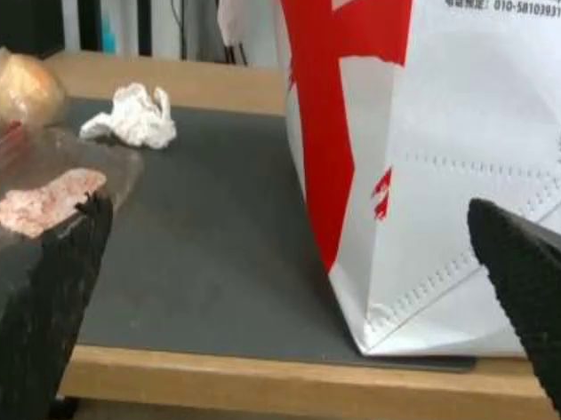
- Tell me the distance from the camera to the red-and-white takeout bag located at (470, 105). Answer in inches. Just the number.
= 9
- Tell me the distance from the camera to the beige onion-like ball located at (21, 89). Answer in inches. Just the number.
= 19
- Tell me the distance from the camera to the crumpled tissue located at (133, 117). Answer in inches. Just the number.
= 19
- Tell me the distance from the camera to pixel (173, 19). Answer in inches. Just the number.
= 74
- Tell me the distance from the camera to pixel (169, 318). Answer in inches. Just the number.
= 11
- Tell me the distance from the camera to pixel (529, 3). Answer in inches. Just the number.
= 8
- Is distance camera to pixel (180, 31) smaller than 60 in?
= no
